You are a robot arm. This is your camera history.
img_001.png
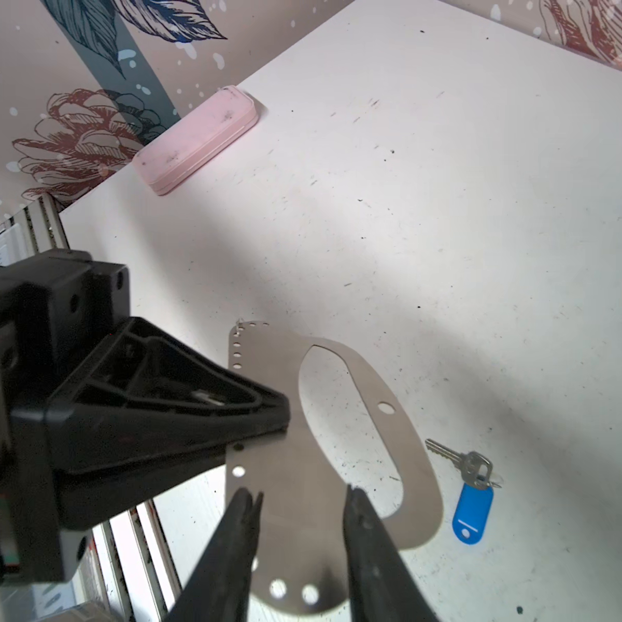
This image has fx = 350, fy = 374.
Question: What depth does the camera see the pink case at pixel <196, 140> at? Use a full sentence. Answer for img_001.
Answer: In camera coordinates, the pink case at pixel <196, 140> has a depth of 537mm.

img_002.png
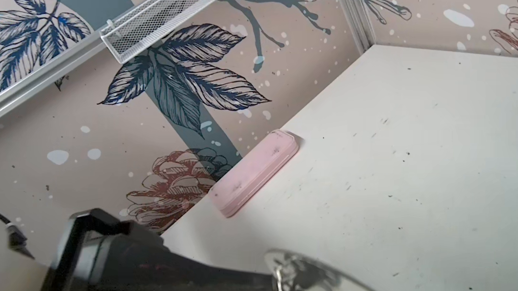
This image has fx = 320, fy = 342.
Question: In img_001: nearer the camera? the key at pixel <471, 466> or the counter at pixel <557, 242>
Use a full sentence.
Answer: For the key at pixel <471, 466> versus the counter at pixel <557, 242>, closer to the camera is the key.

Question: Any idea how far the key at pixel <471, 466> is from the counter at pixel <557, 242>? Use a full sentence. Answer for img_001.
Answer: The 3D distance between the key at pixel <471, 466> and the counter at pixel <557, 242> comes to 229mm.

